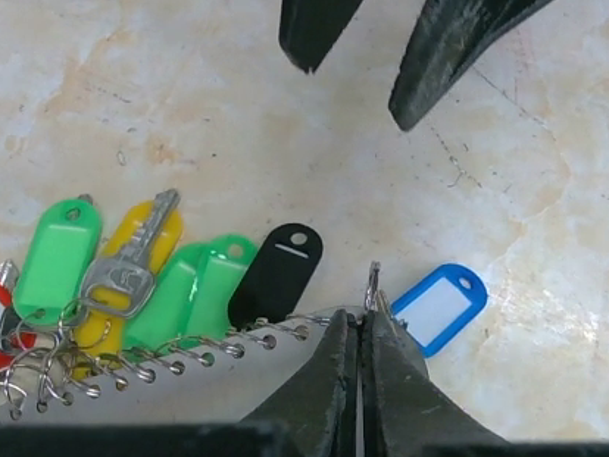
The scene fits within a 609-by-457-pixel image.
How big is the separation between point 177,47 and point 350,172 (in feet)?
0.31

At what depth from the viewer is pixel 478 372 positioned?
0.20m

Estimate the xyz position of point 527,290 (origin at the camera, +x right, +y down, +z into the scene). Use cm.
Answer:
(8.3, 2.3, 20.6)

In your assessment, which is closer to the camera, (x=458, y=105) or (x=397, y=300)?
(x=397, y=300)

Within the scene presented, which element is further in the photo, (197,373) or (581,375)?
(581,375)

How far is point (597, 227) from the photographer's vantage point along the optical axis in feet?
0.70

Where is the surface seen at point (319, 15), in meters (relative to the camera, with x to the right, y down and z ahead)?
(0.004, -0.048, 0.132)

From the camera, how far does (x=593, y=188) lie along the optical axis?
220 millimetres

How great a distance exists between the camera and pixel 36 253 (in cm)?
21.5

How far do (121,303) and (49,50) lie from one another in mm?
122

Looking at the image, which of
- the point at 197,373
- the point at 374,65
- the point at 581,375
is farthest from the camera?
the point at 374,65

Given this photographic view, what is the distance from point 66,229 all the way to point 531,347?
17.4 cm

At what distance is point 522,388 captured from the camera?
0.19 m

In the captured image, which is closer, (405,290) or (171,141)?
(405,290)

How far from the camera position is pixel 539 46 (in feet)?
0.81

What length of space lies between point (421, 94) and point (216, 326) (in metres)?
0.12

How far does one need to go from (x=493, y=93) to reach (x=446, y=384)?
12.4cm

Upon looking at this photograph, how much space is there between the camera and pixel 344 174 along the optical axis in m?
0.23

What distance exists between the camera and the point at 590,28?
9.81 inches

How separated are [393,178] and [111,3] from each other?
5.90 inches

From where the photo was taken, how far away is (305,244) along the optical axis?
215mm

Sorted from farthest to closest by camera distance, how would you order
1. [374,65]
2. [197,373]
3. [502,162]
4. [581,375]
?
1. [374,65]
2. [502,162]
3. [581,375]
4. [197,373]

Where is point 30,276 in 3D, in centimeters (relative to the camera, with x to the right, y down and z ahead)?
(-9.6, 1.7, 21.1)
